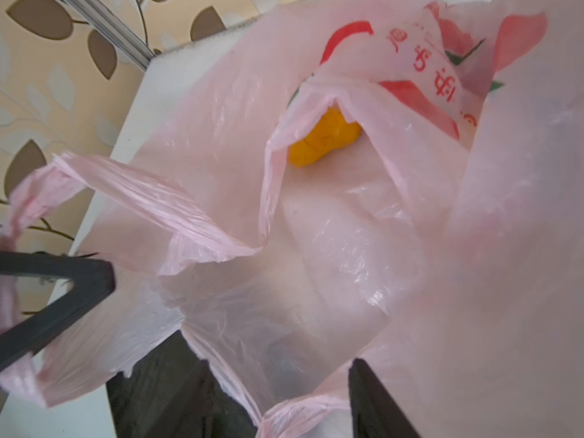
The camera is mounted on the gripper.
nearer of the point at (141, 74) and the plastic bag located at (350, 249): The plastic bag located at (350, 249)
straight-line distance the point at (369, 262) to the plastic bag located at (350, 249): 2.0 centimetres
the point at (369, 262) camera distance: 25.3 centimetres
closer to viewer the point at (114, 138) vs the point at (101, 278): The point at (101, 278)
